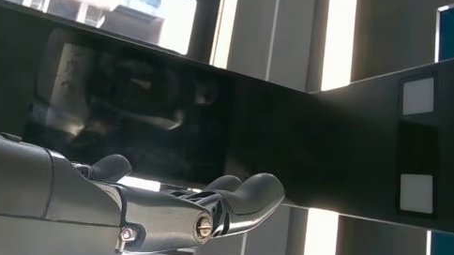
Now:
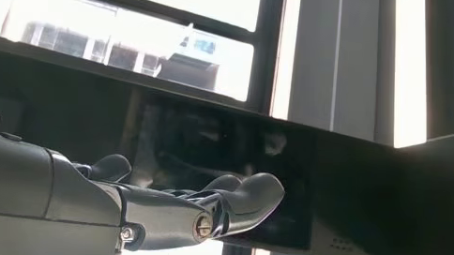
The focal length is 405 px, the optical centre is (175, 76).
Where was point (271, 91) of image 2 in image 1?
[211, 45]
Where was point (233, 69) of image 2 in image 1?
[177, 24]
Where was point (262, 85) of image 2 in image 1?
[202, 39]
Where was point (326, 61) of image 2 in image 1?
[267, 18]
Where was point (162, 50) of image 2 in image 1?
[106, 1]
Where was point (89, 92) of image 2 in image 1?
[5, 28]
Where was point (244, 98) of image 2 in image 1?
[185, 52]
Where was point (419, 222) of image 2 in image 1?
[322, 160]
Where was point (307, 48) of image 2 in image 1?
[249, 5]
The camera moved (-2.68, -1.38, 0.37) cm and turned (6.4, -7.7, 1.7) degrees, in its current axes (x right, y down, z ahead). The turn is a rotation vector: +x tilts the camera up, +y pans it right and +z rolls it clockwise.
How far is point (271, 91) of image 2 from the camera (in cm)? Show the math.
Match in image 1: (211, 45)
Lens distortion: small
Corrected for the turn = (211, 45) rotated by (-6.4, 7.7, -1.7) degrees = (266, 88)
Parallax in x = 266 - 271 = -5 px, too small to triangulate
Estimated depth ≈ 313.2 cm
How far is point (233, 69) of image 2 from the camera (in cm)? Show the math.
Match in image 1: (177, 24)
Lens distortion: small
Corrected for the turn = (177, 24) rotated by (-6.4, 7.7, -1.7) degrees = (231, 68)
Parallax in x = 231 - 233 = -2 px, too small to triangulate
Estimated depth ≈ 313.5 cm
